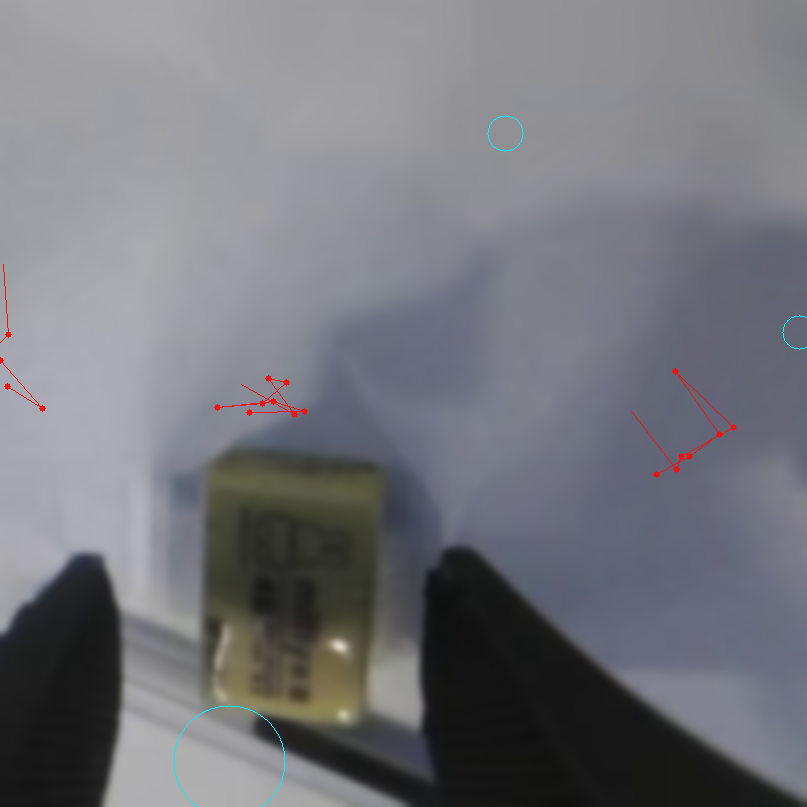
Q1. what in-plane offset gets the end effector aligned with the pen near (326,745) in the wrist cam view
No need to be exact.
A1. right: 1 centimeter and down: 3 centimeters

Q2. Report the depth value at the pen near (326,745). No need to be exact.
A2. approximately 13 centimeters

